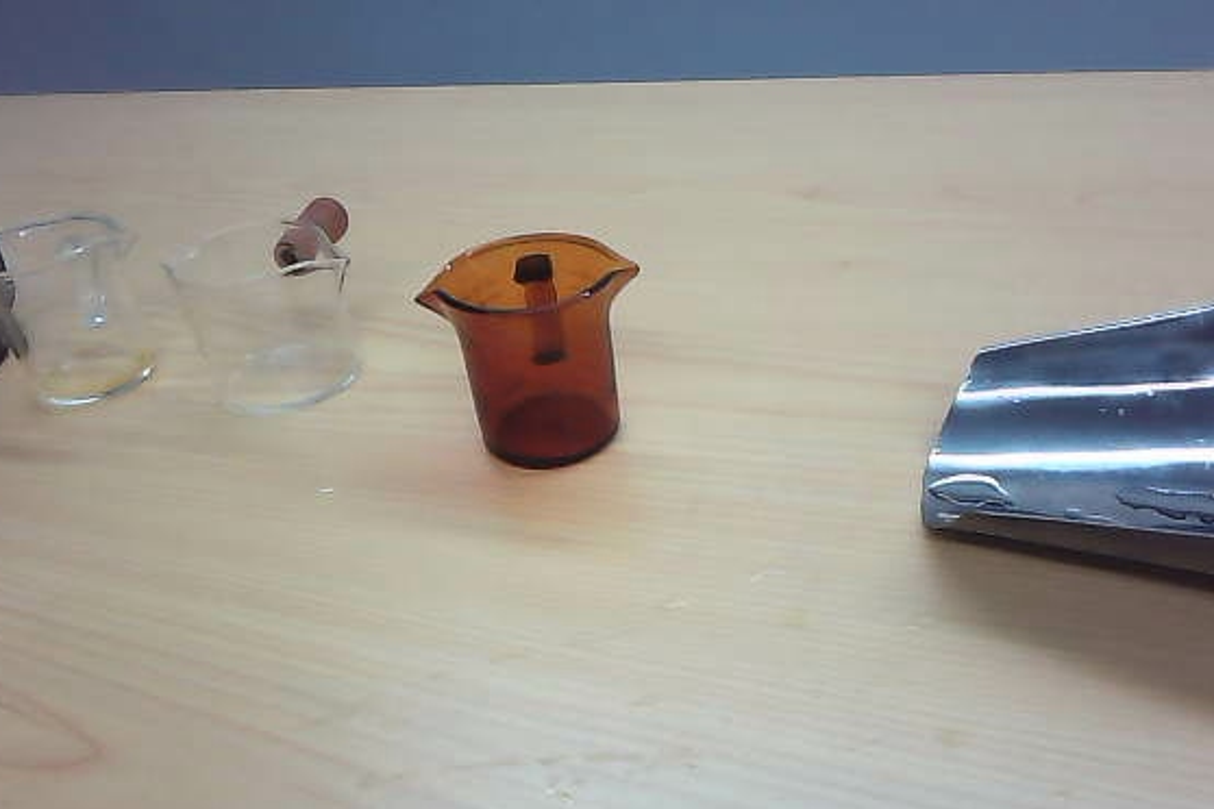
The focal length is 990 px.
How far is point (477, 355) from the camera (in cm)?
31.5
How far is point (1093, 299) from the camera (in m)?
0.38
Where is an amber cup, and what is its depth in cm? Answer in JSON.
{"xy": [534, 351], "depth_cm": 30.6}
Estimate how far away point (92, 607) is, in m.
0.30
